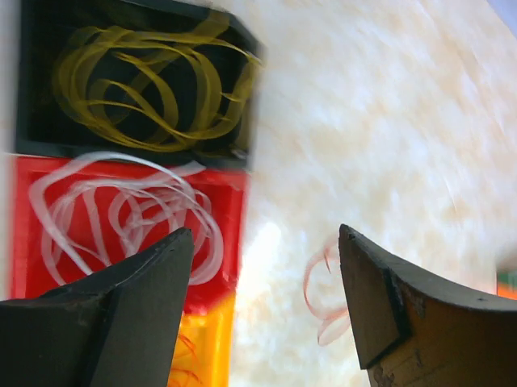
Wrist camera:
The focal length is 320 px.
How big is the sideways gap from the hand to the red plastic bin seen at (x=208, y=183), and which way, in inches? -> Left by 1.7 inches.
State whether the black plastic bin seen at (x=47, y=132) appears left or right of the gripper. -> Left.
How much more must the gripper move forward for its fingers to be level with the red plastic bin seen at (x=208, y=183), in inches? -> 3.3 inches.
